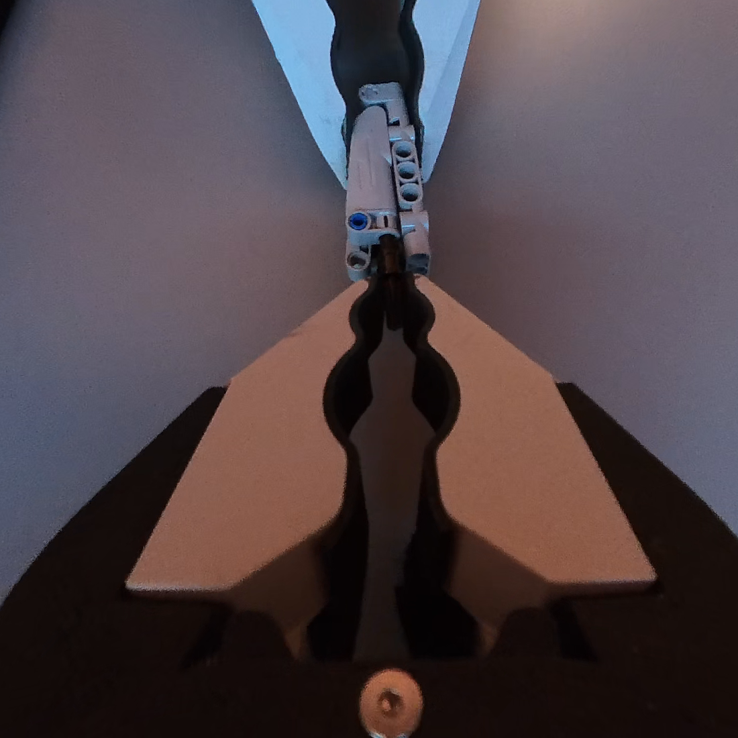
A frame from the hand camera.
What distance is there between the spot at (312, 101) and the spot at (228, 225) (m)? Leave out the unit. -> 0.049
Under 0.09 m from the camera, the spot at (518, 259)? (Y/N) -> N
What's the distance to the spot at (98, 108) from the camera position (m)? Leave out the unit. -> 0.195
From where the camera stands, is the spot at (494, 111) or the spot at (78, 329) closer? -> spot at (78, 329)
